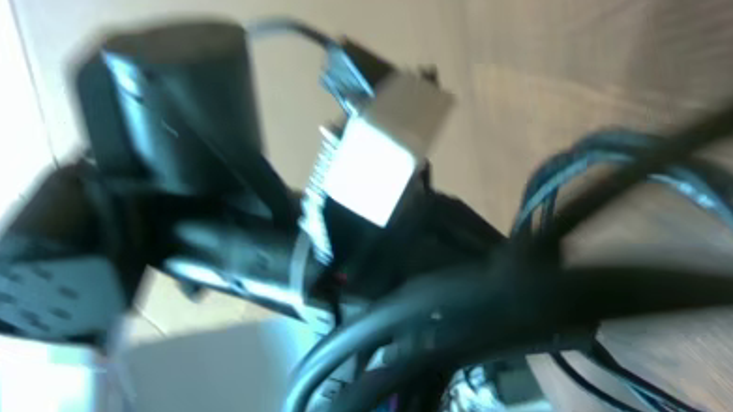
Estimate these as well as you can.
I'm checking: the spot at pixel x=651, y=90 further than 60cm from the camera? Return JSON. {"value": false}
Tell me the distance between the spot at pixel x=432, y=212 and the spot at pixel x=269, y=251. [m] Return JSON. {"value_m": 0.071}
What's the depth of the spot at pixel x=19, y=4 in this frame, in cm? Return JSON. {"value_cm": 99.4}
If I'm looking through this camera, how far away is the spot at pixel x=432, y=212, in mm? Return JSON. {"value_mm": 253}
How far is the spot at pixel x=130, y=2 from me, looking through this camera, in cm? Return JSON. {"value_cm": 95.9}
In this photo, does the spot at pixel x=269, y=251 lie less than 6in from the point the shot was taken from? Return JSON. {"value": false}
